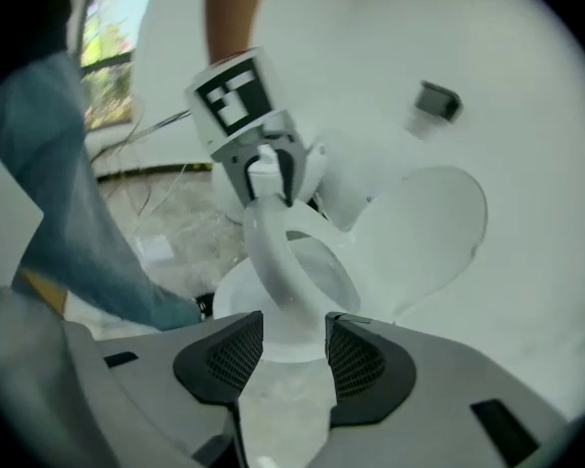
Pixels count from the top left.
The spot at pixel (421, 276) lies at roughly 346 mm from the camera.
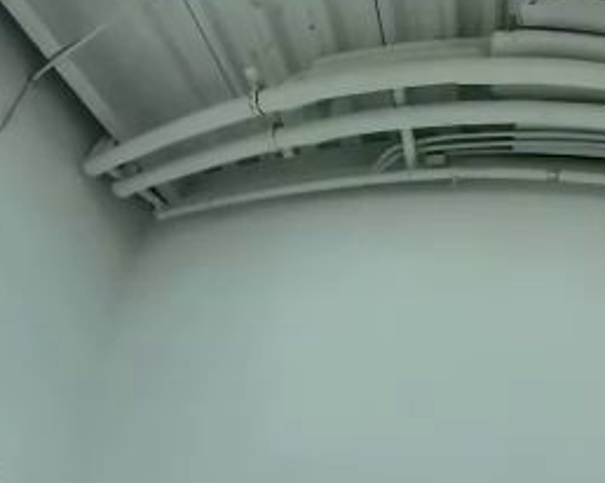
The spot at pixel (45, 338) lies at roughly 1355 mm from the camera.
